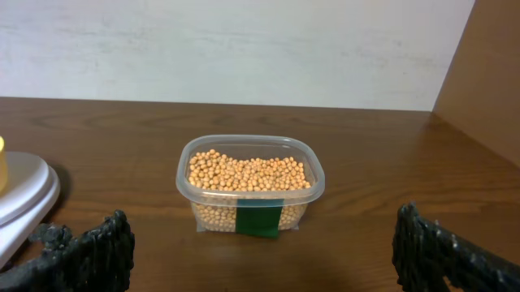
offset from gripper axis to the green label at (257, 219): Left: 1 mm, down: 116 mm
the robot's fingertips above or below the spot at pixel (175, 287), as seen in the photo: Above
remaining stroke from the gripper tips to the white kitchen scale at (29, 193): 157 mm
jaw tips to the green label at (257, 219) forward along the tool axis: 148 mm
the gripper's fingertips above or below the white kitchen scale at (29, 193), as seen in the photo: Below
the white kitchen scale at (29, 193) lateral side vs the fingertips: Left
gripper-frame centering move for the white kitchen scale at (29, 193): Left: 243 mm, down: 91 mm
